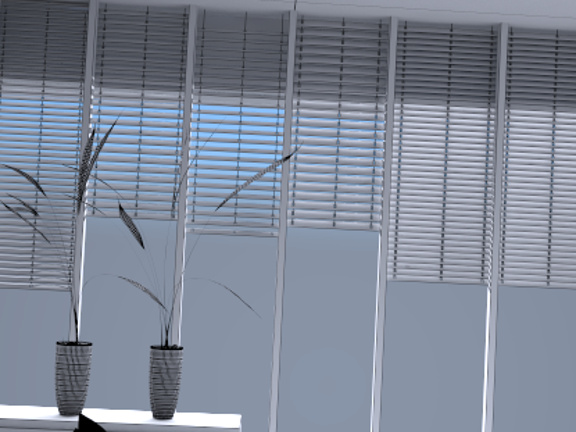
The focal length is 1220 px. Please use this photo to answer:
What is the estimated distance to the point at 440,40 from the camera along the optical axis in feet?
26.4

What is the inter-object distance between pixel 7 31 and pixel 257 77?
1706mm

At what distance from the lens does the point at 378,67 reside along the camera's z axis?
8.03 meters

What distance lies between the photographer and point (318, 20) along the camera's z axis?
8173 millimetres

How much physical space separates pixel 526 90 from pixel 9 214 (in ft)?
11.4

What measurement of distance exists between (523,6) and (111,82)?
269cm

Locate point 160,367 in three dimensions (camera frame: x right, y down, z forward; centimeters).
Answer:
(-77, 91, 742)

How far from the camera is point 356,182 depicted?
26.2ft

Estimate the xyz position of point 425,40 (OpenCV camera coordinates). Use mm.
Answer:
(910, -1159, 8038)

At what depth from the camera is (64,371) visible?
7.40 m

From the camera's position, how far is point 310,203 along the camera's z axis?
8.00m

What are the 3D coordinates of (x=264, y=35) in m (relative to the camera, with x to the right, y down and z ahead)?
(-0.16, -1.22, 8.21)

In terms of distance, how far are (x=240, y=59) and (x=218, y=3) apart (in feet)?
1.34

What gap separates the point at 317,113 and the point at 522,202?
148cm

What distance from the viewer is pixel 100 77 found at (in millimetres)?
7974

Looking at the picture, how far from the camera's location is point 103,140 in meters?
7.42

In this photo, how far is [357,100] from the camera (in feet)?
26.3

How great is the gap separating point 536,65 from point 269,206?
1995mm
